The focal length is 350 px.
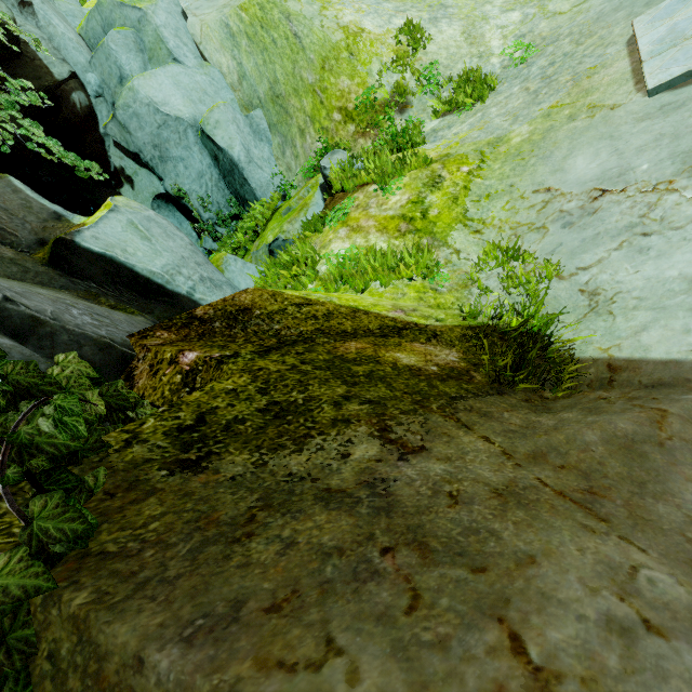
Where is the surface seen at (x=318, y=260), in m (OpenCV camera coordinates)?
(-0.41, -1.27, 5.11)

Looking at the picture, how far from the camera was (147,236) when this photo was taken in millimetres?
4258

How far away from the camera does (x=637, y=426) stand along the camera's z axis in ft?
6.21

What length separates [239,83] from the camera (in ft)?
32.2

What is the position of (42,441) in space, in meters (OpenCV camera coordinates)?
(-0.97, 0.31, 1.10)

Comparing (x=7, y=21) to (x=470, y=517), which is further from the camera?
(x=7, y=21)

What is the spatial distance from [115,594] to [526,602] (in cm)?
116

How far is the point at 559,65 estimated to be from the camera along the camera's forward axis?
6.26 meters

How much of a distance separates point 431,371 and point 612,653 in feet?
5.33

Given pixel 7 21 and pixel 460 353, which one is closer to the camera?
pixel 460 353

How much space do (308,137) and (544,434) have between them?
396 inches

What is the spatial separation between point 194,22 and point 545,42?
9.11 m

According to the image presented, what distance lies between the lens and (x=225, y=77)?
984 cm

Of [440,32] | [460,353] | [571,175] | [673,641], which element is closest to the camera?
[673,641]

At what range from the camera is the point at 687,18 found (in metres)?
4.55

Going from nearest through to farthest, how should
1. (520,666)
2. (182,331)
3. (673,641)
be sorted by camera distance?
1. (520,666)
2. (673,641)
3. (182,331)

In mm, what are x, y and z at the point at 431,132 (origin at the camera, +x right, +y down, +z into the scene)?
(1922, -4774, 7734)

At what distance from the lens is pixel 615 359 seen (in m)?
2.73

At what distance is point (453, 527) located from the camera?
1.24 metres

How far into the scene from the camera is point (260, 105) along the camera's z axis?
32.5 feet

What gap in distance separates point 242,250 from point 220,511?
979 centimetres

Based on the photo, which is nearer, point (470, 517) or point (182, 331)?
point (470, 517)

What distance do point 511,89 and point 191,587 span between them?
9041 millimetres
